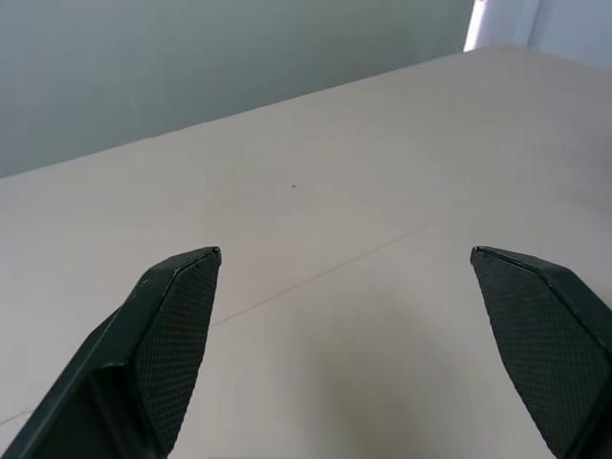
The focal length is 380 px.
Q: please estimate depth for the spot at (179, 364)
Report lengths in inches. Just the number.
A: 2.9
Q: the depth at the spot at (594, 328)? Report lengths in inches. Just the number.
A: 2.4
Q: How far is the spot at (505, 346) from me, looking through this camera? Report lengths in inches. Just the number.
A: 3.4
